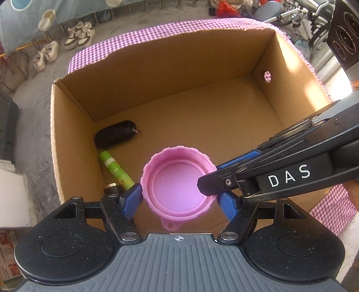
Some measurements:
The segment joining the point at (222,55) and the pink lid @ (180,186) has a length of 18.4cm.
The segment joining the point at (168,55) and the cardboard box @ (180,74) has a length of 4.1cm.
The segment joining the point at (292,70) and the point at (85,225) has a length of 29.0cm.
The segment joining the point at (289,224) and the point at (91,63) has a length of 21.0cm.
Of the point at (292,70) and the pink lid @ (180,186), the lower depth value goes to the pink lid @ (180,186).
Relative to the camera, the cardboard box @ (180,74) sits at a depth of 21.7cm.
Of the point at (203,11) and the point at (91,63), nearest the camera position is the point at (91,63).
From where the picture was taken, the point at (289,224) is about 6.1cm away.
